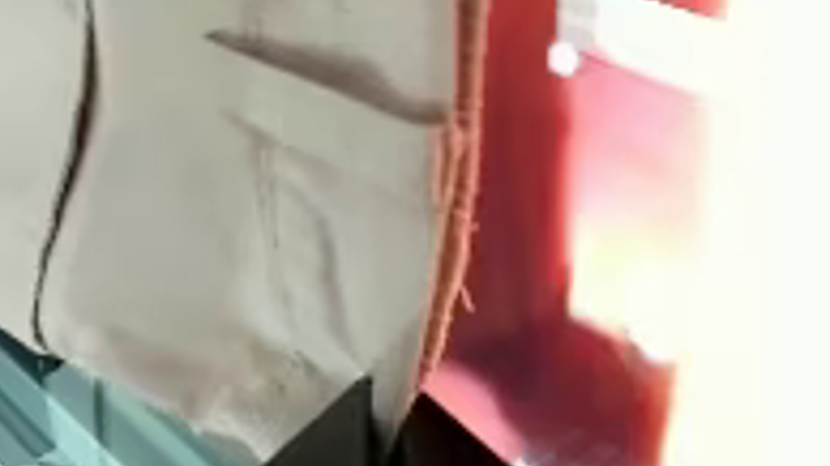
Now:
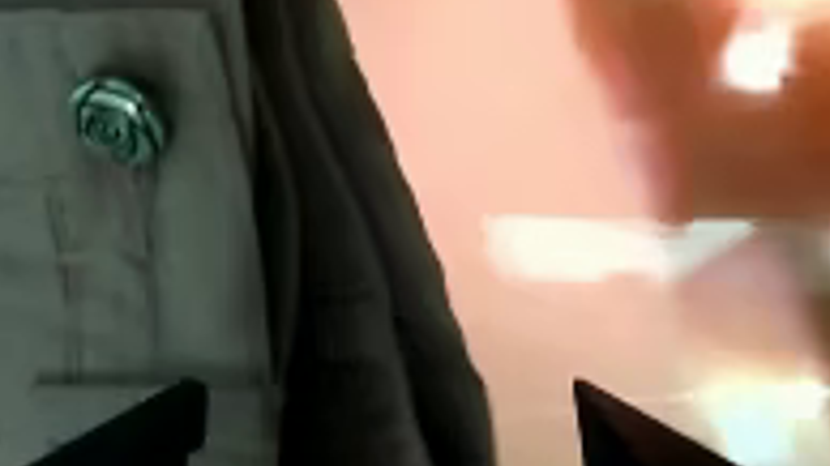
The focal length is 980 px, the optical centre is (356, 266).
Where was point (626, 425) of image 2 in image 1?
on the gripper
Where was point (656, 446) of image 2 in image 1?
on the gripper
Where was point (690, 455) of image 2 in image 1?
on the gripper
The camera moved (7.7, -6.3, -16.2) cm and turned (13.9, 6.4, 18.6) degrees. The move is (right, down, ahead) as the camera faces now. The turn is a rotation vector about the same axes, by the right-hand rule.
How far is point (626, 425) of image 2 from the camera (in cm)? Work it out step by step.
Same point in image 1: it moves with the camera, so can't triangulate
Estimated depth ≈ 14.3 cm
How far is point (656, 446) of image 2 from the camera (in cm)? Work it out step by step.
Same point in image 1: it moves with the camera, so can't triangulate
Estimated depth ≈ 13.5 cm
